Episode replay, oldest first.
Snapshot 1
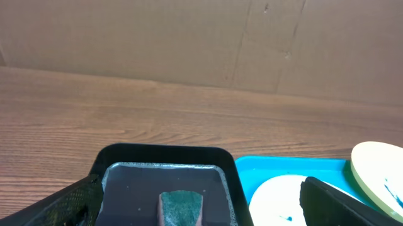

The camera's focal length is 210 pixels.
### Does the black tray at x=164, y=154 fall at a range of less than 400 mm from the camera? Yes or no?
Yes.

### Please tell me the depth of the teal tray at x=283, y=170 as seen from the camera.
I'd estimate 342 mm.

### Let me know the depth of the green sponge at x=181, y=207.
Roughly 228 mm from the viewpoint.

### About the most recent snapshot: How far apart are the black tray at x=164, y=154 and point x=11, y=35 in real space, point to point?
It's about 555 mm.

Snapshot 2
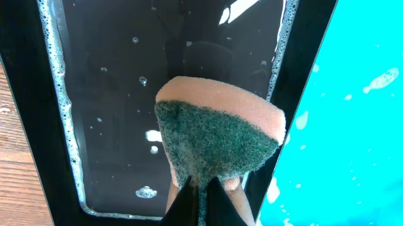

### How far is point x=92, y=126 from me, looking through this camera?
Estimated at 179 mm.

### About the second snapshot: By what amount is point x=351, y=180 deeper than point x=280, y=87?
It's 52 mm farther away.

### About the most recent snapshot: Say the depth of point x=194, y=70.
The camera is 157 mm from point x=194, y=70.

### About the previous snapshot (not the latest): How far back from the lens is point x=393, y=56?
The camera is 610 mm from point x=393, y=56.

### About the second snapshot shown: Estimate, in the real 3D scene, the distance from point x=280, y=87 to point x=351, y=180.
I'd say 141 mm.

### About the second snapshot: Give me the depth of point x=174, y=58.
Close to 152 mm.

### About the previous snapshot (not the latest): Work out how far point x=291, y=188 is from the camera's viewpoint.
The camera is 292 mm from point x=291, y=188.

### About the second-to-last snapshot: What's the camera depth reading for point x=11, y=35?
I'd say 521 mm.

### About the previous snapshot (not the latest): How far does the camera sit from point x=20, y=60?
554 mm from the camera.

